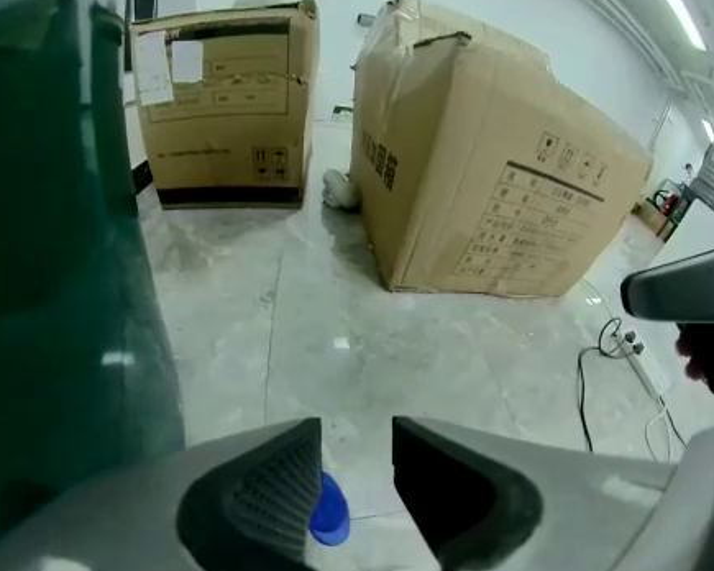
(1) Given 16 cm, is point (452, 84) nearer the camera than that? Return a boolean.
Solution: false
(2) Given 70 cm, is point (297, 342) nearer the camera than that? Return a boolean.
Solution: true
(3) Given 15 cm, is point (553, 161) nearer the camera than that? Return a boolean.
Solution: false
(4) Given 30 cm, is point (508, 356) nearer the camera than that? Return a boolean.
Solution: false
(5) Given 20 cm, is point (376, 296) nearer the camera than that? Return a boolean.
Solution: false
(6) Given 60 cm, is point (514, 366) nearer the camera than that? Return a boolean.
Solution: true
